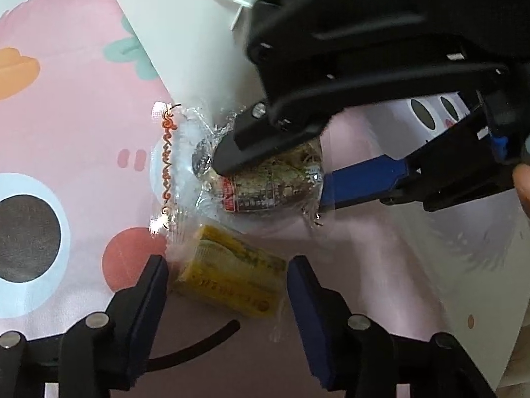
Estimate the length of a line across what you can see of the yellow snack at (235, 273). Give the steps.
True size ≈ 2.6 cm
Endpoints: (224, 305), (246, 244)
Size in the image = √((246 - 224)² + (305 - 244)²) = 65 px
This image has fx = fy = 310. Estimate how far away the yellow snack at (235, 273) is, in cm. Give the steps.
Depth = focal length · true size / size in the image = 310 · 2.6 / 65 = 12.4 cm
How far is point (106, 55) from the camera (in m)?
0.177
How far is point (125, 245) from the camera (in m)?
0.129
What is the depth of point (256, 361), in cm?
12.2
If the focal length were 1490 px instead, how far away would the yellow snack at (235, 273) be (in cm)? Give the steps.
Depth = focal length · true size / size in the image = 1490 · 2.6 / 65 = 59.6 cm
